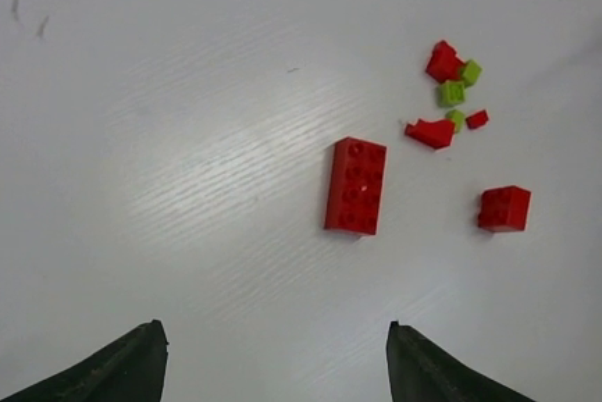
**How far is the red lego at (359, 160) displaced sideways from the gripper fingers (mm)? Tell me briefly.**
Maybe 50 mm to the right.

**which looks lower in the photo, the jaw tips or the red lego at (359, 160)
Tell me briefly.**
In the photo, the jaw tips appear lower than the red lego at (359, 160).

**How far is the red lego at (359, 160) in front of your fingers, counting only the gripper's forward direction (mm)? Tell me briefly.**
214 mm or so.

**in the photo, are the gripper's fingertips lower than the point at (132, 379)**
No.

